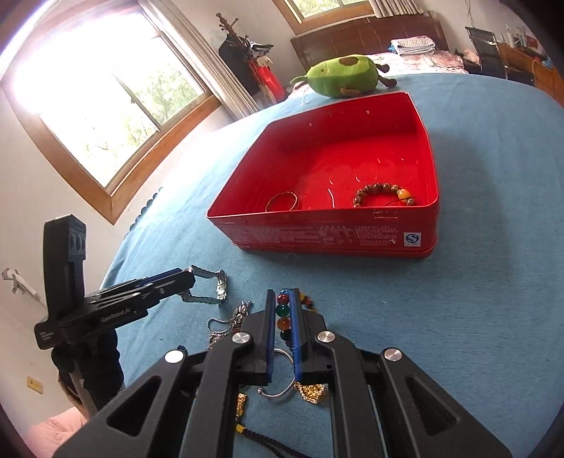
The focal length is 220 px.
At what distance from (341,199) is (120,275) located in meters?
0.61

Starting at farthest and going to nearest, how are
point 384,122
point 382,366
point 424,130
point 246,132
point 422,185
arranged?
1. point 246,132
2. point 384,122
3. point 422,185
4. point 424,130
5. point 382,366

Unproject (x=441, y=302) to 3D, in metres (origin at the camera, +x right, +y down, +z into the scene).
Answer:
(0.130, 0.051, 0.136)

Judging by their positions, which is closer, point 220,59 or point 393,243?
point 393,243

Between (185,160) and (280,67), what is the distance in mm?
2273

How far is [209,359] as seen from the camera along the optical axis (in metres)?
0.06

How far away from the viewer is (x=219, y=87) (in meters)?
1.54

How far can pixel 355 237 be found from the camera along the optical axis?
0.18 metres

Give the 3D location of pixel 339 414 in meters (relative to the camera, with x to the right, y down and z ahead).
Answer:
(0.015, 0.045, 0.041)

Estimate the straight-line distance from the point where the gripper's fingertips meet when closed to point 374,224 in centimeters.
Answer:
8.9

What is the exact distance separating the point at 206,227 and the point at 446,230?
362mm

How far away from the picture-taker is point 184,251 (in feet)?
1.20

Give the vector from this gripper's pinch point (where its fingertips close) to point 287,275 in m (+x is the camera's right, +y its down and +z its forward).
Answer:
(0.005, 0.001, 0.102)

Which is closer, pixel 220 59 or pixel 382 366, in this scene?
pixel 382 366

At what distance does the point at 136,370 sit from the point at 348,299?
1.155ft

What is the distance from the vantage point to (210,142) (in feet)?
2.51

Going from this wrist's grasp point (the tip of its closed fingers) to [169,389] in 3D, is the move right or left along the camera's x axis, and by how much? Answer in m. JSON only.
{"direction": "left", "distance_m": 0.033}

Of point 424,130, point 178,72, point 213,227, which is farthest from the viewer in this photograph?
point 178,72

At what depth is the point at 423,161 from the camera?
218mm

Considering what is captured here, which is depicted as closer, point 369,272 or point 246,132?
point 369,272

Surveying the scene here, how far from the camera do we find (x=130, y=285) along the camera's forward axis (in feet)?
0.65

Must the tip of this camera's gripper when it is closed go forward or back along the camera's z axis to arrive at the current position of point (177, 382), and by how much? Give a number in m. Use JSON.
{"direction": "back", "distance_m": 0.079}

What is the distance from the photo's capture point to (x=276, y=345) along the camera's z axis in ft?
0.62

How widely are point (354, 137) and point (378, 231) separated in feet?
0.75

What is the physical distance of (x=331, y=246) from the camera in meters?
0.20

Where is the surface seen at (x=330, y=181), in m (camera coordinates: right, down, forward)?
(0.067, -0.080, 0.282)

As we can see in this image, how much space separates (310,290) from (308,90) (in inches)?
26.90
